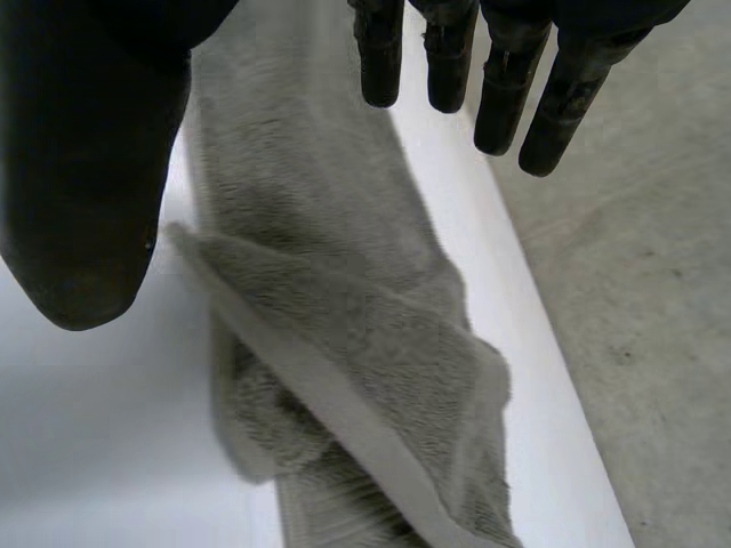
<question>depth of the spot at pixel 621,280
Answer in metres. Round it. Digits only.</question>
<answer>0.60</answer>
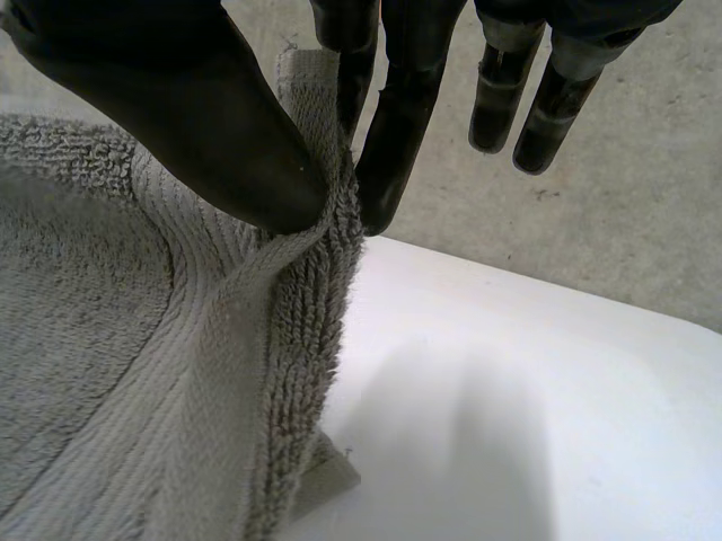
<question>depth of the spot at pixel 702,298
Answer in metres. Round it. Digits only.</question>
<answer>0.52</answer>
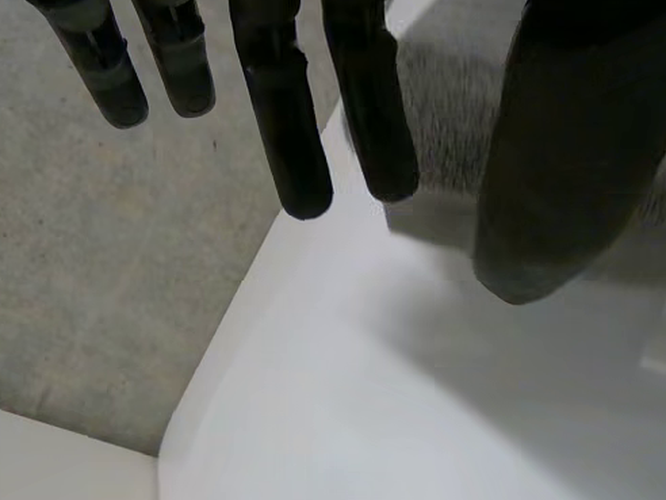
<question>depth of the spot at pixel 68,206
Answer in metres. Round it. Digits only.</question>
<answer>0.57</answer>
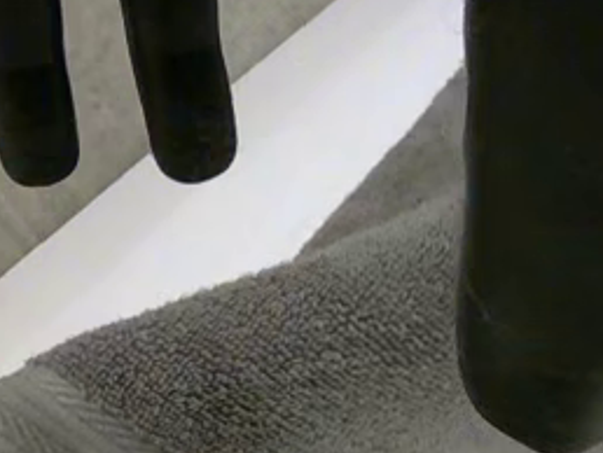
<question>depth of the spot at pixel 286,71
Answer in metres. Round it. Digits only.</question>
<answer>0.75</answer>
